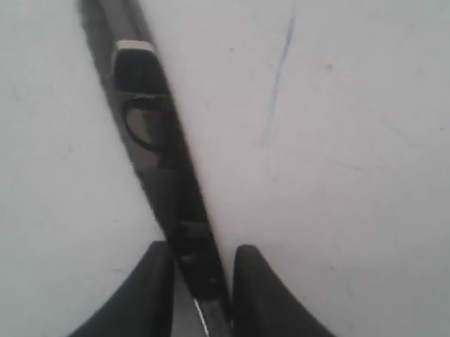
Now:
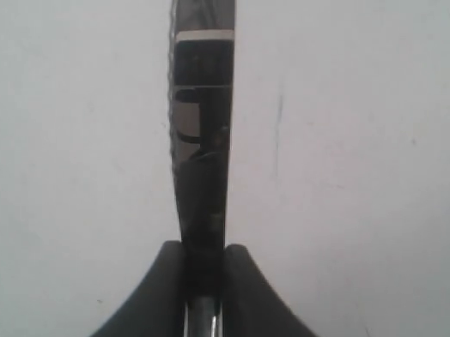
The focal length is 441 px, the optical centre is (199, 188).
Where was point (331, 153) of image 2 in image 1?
[356, 92]
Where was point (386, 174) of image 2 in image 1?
[432, 133]
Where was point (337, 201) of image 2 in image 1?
[352, 168]
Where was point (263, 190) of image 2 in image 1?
[242, 139]
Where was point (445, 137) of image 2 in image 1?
out of view
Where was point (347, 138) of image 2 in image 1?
[385, 69]
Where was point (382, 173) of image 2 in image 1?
[426, 131]
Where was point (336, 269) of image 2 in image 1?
[333, 266]
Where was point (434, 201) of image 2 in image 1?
out of view
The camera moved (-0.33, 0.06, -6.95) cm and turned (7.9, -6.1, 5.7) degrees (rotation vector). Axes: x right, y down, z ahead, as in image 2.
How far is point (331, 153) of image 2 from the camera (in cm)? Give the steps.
Same point in image 1: (356, 92)
Lens distortion: small
Corrected for the turn = (356, 92) rotated by (-7.9, 6.1, -5.7) degrees = (399, 134)
Shift in x = 399 - 331 = 68 px
Pixels from centre = 399 - 199 = 200 px
Depth = (focal length · move right - pixels from centre · move ahead) / shift = (441 · (-0.33) - 200 · (-6.95)) / 68 = (-145.53 - (-1390)) / 68 = 1244.47 / 68 = 18.3 cm
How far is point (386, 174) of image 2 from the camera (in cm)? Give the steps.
Same point in image 1: (432, 133)
Lens distortion: small
Corrected for the turn = (432, 133) rotated by (-7.9, 6.1, -5.7) degrees = (489, 166)
Shift in x = 489 - 386 = 103 px
Pixels from centre = 489 - 199 = 290 px
Depth = (focal length · move right - pixels from centre · move ahead) / shift = (441 · (-0.33) - 290 · (-6.95)) / 103 = (-145.53 - (-2015.5)) / 103 = 1869.97 / 103 = 18.2 cm
